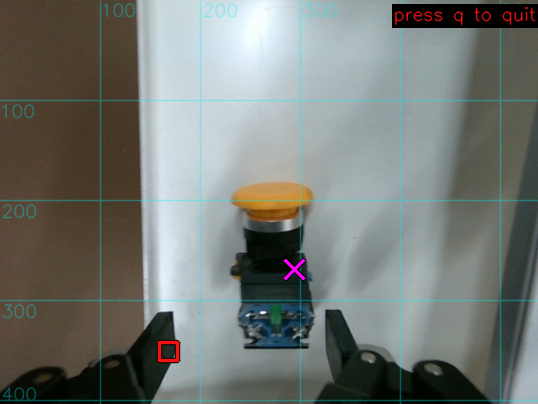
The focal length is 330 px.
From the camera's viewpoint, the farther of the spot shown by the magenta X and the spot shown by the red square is the spot shown by the magenta X.
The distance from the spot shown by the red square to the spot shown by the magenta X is 10.9 cm.
